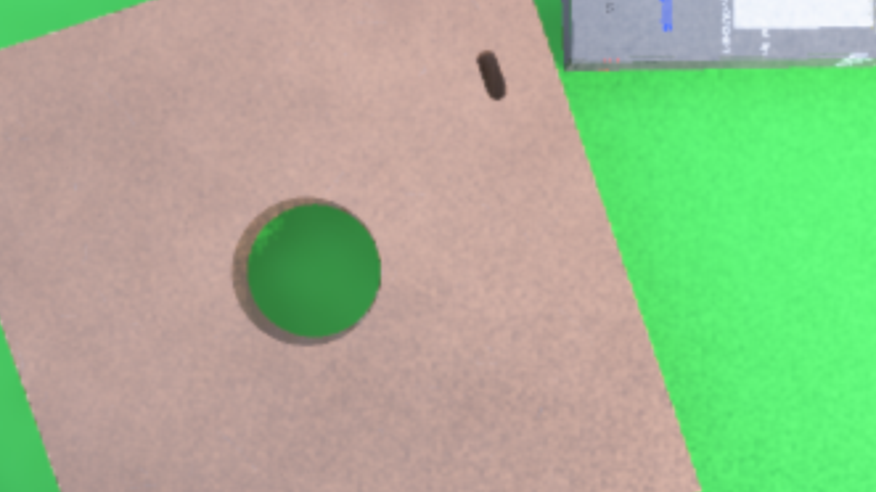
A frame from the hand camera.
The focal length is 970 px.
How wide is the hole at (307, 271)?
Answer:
approximately 0.041 metres
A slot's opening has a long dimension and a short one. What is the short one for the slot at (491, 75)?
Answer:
approximately 0.006 metres
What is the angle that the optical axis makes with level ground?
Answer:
approximately 86°
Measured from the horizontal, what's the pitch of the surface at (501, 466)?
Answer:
approximately 0°
